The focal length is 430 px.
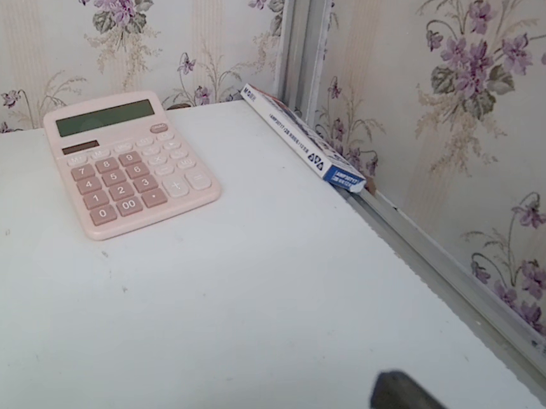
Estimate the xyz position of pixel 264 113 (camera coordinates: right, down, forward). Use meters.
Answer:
(-0.012, -0.095, 0.484)

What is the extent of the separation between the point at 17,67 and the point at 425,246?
0.442 meters

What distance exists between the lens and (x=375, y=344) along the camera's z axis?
0.925 ft

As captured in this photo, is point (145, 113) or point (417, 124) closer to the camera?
point (145, 113)

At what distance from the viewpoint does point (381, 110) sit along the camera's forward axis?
0.481 m

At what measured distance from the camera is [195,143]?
0.431 meters

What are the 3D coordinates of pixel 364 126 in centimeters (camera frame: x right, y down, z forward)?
(9.3, -8.3, 50.7)

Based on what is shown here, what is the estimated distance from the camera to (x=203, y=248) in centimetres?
31.9

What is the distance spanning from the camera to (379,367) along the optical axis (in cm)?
27.2

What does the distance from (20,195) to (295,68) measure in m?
0.367

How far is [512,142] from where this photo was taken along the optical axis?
37.4 cm

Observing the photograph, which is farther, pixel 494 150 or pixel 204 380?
pixel 494 150

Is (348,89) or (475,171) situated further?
(348,89)

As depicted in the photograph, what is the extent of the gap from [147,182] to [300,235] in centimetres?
12.6

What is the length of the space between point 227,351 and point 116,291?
0.080 metres

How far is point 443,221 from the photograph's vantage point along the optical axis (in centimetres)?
44.2

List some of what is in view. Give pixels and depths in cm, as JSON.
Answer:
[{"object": "slim box", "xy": [304, 138], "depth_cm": 43.7}, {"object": "pink calculator", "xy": [129, 167], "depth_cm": 34.8}]

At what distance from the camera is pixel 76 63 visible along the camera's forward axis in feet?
1.442
